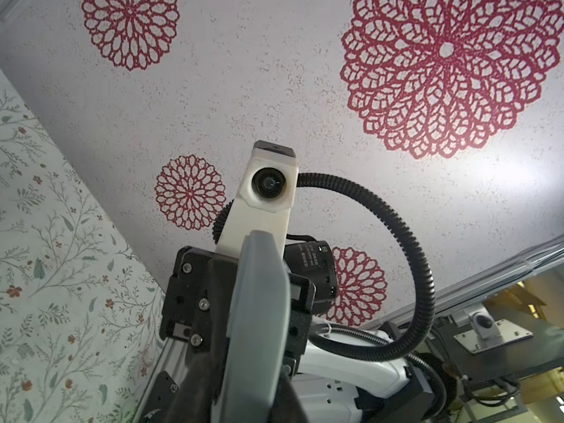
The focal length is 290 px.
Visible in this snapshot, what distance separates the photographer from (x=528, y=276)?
2.347 ft

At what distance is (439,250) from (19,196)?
0.840m

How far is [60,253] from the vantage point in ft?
1.471

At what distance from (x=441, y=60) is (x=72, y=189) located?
760 mm

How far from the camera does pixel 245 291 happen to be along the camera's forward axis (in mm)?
79

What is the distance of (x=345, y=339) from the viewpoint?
0.377 metres

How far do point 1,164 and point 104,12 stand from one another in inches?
13.97

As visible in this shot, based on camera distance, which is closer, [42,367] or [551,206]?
[42,367]

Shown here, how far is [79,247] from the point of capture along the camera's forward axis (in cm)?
49.1

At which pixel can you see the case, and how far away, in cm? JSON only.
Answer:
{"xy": [256, 305], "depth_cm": 7.8}

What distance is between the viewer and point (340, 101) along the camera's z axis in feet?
2.031

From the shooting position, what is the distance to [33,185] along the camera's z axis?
0.459 m

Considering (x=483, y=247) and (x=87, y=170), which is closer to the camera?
(x=87, y=170)

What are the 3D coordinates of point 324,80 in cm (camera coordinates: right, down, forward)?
(7.9, -24.9, 60.5)

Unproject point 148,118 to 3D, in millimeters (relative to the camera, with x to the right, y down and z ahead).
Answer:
(-303, -195, 614)

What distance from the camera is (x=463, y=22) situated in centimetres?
58.7

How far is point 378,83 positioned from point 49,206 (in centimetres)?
66.1
